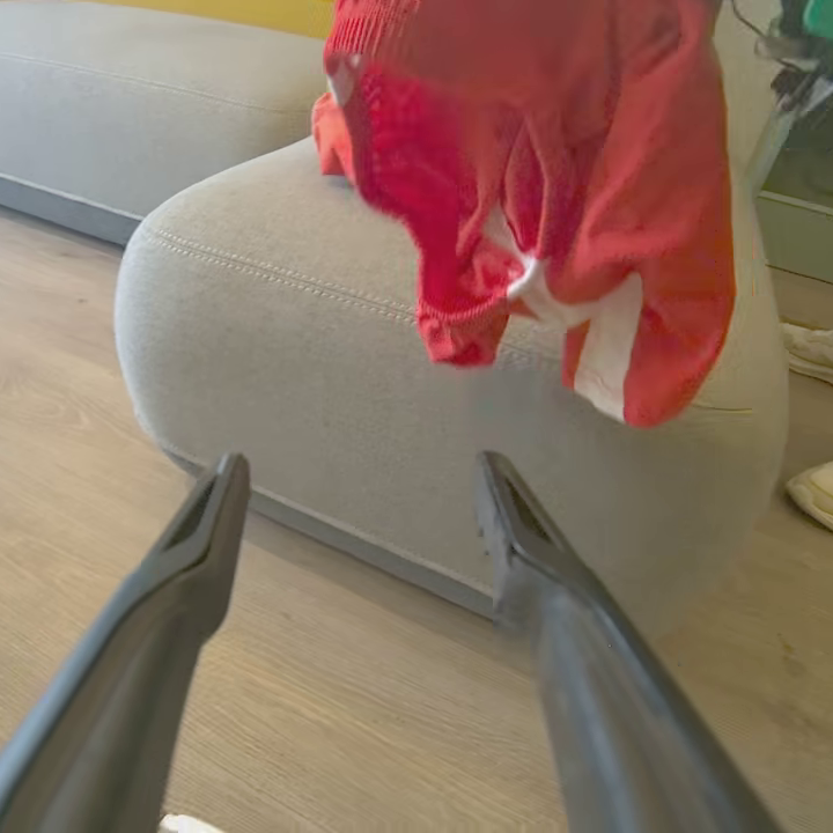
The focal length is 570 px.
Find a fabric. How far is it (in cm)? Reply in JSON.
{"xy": [281, 371], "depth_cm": 45.5}
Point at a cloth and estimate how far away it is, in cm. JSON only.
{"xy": [574, 181], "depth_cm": 23.6}
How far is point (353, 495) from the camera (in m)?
0.493
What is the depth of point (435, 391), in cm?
41.4
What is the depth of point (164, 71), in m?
0.860
